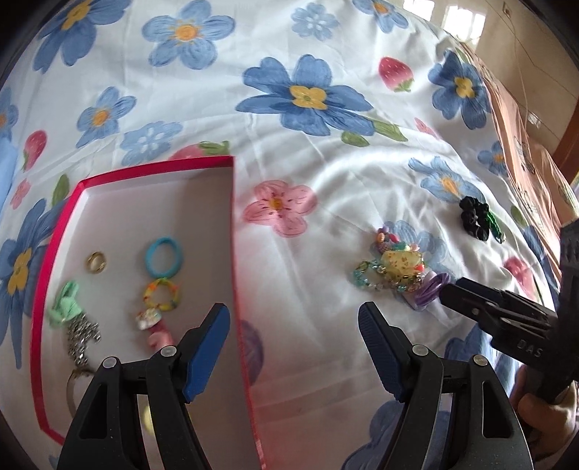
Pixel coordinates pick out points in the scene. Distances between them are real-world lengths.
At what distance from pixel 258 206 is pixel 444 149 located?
0.483 m

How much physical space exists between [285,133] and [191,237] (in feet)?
0.717

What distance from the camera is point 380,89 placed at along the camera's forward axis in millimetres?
454

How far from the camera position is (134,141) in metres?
0.288

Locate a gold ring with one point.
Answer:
(97, 261)

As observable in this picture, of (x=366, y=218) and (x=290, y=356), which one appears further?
(x=366, y=218)

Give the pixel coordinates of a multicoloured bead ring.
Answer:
(162, 294)

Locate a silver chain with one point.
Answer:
(79, 338)

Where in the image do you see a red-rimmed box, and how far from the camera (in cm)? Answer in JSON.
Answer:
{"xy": [232, 231], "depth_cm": 17.5}

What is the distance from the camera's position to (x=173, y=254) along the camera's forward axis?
18.1 centimetres

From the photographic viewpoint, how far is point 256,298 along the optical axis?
17.2cm

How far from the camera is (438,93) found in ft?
1.492

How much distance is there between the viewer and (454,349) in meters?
0.148

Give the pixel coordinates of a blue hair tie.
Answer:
(162, 255)

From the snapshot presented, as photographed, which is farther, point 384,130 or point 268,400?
point 384,130

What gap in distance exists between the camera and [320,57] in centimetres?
39.0

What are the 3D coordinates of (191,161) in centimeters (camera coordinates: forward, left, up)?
(22.0, 10.5, 8.0)

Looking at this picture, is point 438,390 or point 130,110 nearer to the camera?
point 438,390

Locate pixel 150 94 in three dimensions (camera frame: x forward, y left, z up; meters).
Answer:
(0.313, 0.269, 0.277)

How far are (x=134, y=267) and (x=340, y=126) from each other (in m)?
0.380

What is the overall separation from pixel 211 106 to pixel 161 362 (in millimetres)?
417

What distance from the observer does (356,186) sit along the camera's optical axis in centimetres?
26.7
